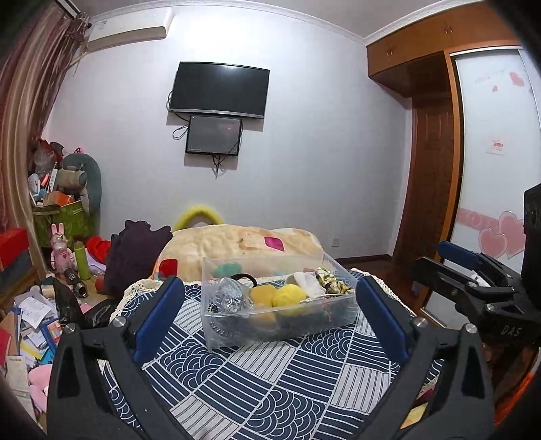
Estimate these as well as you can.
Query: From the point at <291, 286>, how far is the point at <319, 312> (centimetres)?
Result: Roughly 5.7 centimetres
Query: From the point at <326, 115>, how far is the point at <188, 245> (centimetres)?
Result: Roughly 156.4 centimetres
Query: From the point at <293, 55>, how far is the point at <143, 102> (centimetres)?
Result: Roughly 131.1 centimetres
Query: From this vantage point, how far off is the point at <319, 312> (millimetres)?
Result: Roughly 274 millimetres
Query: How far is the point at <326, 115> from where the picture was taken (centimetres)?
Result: Roughly 163.1 centimetres
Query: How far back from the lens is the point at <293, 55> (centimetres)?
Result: Roughly 139.8 centimetres
